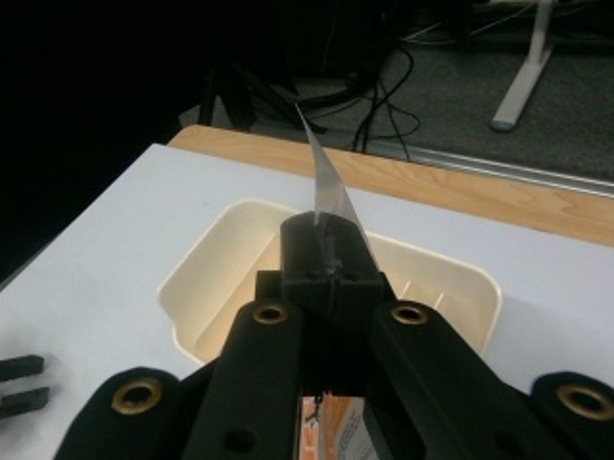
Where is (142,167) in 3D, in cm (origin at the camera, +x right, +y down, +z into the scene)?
(-24.9, -9.5, 61.4)

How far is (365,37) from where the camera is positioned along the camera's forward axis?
1.721 m

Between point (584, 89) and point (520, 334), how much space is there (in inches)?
58.44

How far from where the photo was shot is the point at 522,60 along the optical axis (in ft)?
5.453

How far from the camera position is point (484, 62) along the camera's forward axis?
5.627ft

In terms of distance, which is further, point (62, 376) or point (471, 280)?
point (62, 376)

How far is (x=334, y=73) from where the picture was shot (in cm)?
184.2

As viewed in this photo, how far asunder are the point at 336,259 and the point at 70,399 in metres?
0.412

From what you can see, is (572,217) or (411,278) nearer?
(411,278)

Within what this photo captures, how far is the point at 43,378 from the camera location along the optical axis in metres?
0.409

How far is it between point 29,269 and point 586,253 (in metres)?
0.623

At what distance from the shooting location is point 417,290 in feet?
1.069

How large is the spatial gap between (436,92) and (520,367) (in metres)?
1.512

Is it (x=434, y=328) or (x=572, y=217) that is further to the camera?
(x=572, y=217)

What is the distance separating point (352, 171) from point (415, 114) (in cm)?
117.1

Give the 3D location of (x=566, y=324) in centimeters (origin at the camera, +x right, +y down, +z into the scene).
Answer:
(20.4, 7.5, 34.4)

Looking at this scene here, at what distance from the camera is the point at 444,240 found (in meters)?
0.421

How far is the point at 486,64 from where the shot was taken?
5.599ft

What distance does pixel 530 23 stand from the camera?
1821 mm

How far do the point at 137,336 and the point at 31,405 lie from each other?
110mm

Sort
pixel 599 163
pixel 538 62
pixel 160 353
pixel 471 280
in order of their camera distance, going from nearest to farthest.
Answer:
pixel 471 280 → pixel 160 353 → pixel 599 163 → pixel 538 62

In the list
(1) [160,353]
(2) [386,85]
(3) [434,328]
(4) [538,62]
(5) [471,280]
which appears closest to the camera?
(3) [434,328]

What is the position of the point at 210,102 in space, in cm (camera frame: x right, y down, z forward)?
(-36.8, -48.3, 155.3)
